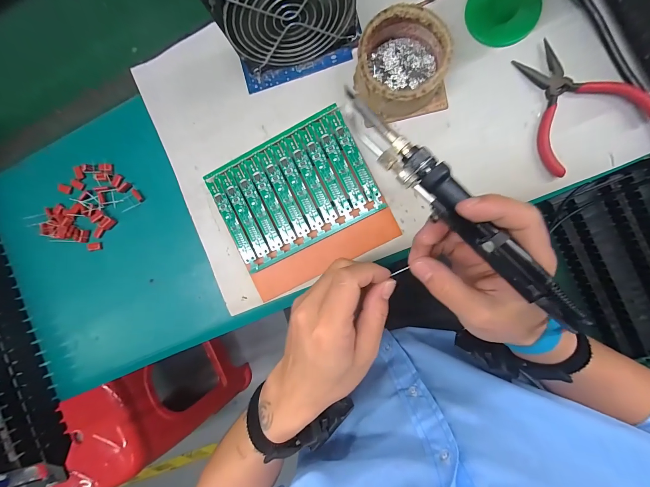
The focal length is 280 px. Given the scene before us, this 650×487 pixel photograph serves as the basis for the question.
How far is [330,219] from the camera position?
0.985ft

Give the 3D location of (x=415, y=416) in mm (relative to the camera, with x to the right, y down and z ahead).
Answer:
(99, 189, 305)

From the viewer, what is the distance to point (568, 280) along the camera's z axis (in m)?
0.526

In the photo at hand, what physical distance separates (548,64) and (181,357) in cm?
128.2

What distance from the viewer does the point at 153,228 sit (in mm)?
352

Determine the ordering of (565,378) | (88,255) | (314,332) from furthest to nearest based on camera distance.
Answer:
(88,255) > (565,378) > (314,332)

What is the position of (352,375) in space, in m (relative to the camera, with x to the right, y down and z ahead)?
(0.022, 0.102, 0.217)

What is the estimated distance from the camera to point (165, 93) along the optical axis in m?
0.328

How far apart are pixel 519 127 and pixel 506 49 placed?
0.080m

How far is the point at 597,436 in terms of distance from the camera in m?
0.222

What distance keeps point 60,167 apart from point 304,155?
0.308 m

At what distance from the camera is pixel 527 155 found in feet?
0.933

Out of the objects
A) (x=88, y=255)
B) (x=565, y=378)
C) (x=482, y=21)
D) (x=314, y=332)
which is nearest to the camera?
(x=314, y=332)

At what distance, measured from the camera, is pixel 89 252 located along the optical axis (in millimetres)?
346

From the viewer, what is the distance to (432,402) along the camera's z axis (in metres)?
0.306

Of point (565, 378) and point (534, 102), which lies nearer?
point (565, 378)

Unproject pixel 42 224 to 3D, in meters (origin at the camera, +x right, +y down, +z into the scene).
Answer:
(-0.347, -0.023, 0.343)

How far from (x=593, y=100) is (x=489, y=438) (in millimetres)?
327

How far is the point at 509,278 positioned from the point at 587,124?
20.9 cm

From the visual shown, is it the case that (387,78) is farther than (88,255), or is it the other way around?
(88,255)

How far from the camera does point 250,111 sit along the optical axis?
1.059ft

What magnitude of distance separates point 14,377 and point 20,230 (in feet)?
0.578

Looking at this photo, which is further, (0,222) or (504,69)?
(0,222)
